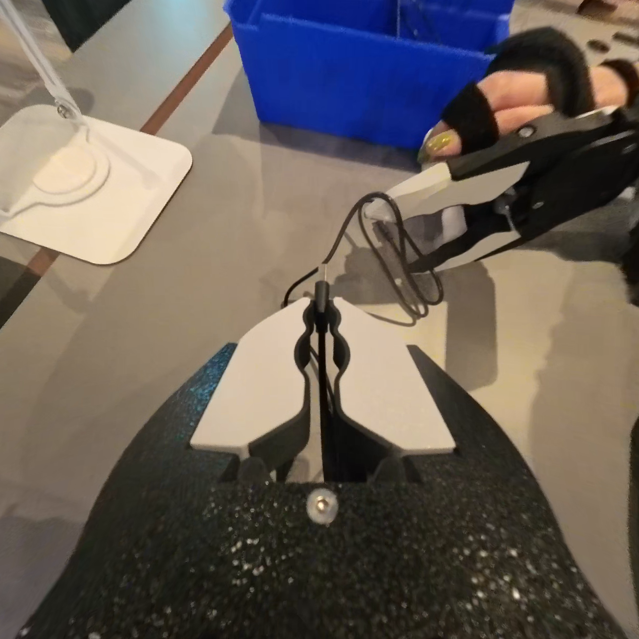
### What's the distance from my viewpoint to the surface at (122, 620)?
3.8 cm

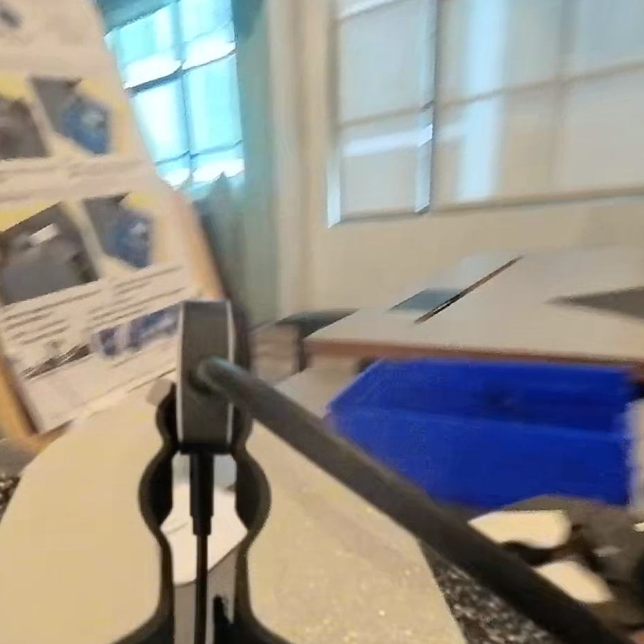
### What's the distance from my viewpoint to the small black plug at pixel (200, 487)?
12.1 cm

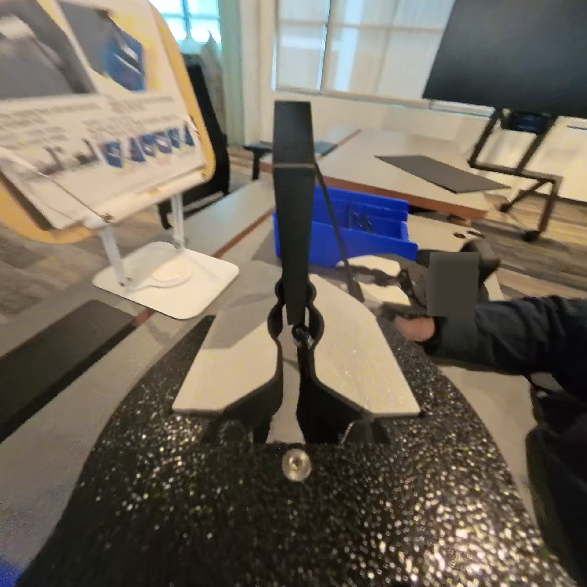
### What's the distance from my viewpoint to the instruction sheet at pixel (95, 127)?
29.3 cm

